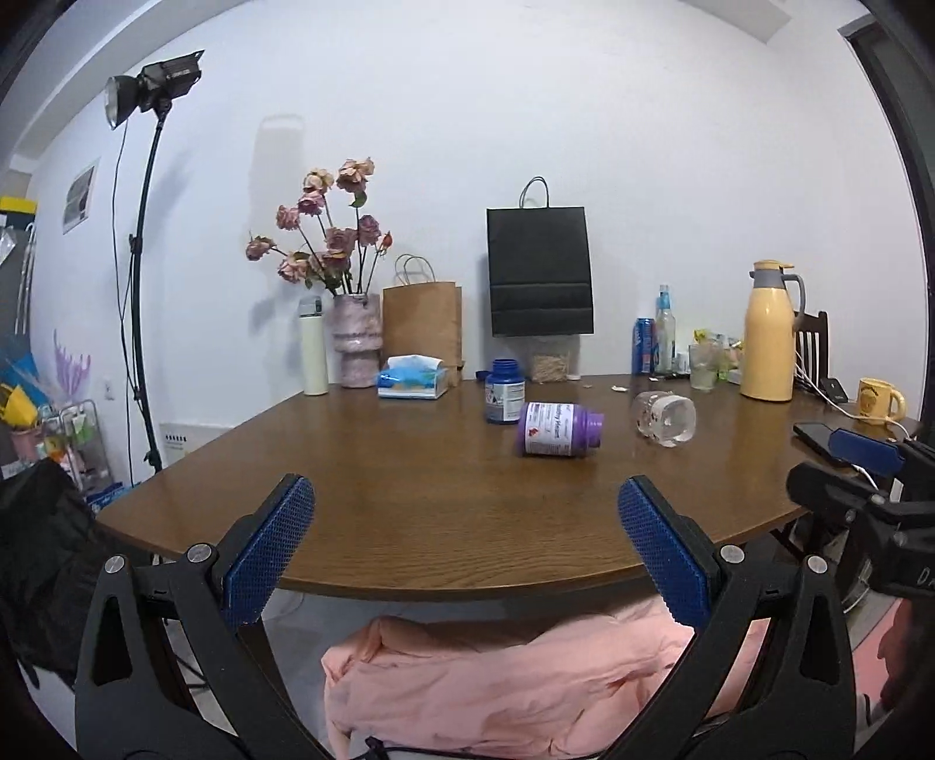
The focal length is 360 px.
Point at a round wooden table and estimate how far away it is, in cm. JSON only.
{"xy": [409, 497], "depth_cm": 34.2}
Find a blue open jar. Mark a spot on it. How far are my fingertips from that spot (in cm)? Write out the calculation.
Where the fingertips would meet: pixel (463, 465), depth: about 13.1 cm
Blue open jar: pixel (504, 390), depth: about 56.0 cm
Ahead = object depth - fingertip depth = 56.0 - 13.1 = 42.9 cm
Right of the fingertips: about 6.3 cm
Down from the fingertips: about -0.5 cm
Total distance = sqrt(ahead^2 + right^2 + down^2) = sqrt(42.9^2 + 6.3^2 + (-0.5)^2) = 43.4 cm
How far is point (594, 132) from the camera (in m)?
0.899
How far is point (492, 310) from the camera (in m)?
0.875
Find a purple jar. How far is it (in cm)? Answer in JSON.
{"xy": [557, 430], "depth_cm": 41.8}
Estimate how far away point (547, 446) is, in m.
0.426
